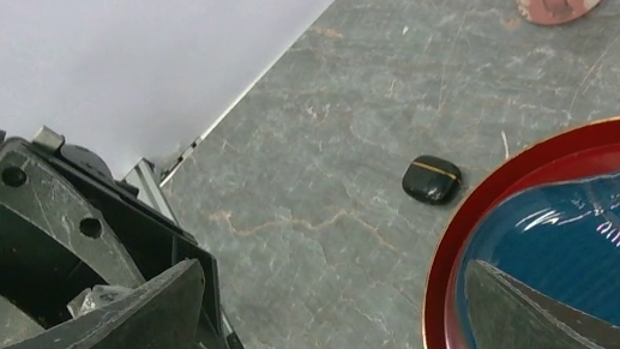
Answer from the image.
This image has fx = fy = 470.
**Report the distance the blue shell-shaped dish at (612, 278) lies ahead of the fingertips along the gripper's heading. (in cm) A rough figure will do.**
9 centimetres

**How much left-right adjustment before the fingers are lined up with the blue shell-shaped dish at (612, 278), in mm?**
right: 191 millimetres

